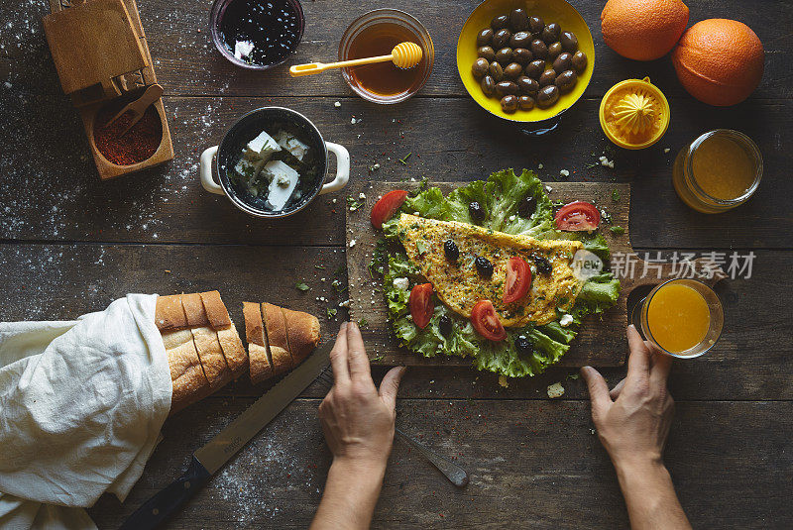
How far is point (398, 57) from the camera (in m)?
1.094
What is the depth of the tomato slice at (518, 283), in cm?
108.7
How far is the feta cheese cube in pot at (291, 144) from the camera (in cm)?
110.0
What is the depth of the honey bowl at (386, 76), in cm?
111.9
